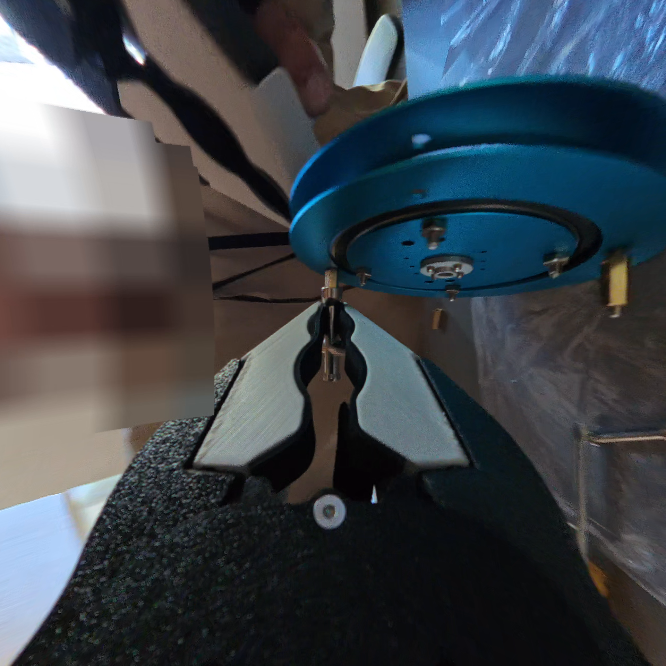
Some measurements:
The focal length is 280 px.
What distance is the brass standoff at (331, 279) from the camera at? 0.130 metres.
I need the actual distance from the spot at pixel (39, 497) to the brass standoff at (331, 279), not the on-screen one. 1.817 metres.
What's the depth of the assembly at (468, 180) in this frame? 0.065 metres.
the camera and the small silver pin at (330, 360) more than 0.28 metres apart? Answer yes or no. No.
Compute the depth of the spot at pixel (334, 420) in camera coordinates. 0.312 metres.
